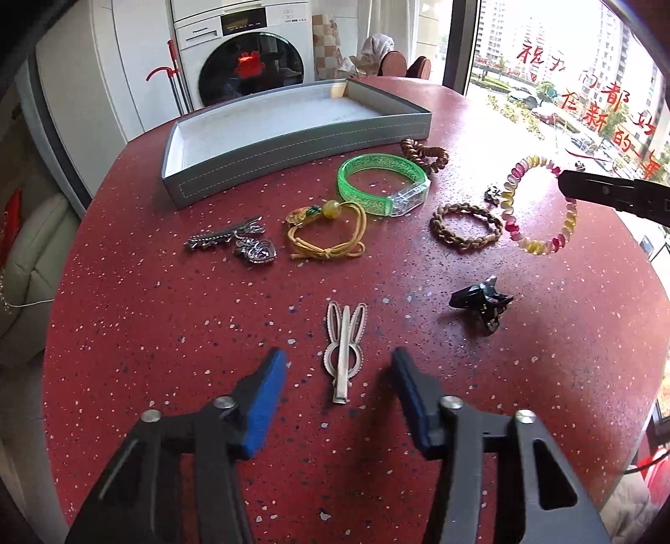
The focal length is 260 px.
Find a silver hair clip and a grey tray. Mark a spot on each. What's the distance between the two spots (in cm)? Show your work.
Silver hair clip: pixel (345, 327), depth ~ 13.7 cm
Grey tray: pixel (245, 138), depth ~ 26.7 cm
Difference across the image ~ 23.6 cm
Depth difference = 26.7 - 13.7 = 13.0 cm
Straight-line distance = sqrt(difference across the image**2 + depth difference**2) = sqrt(23.6**2 + 13.0**2) = 26.9 cm
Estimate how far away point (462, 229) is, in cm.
18.0
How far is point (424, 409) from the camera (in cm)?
7.3
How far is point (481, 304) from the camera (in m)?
0.131
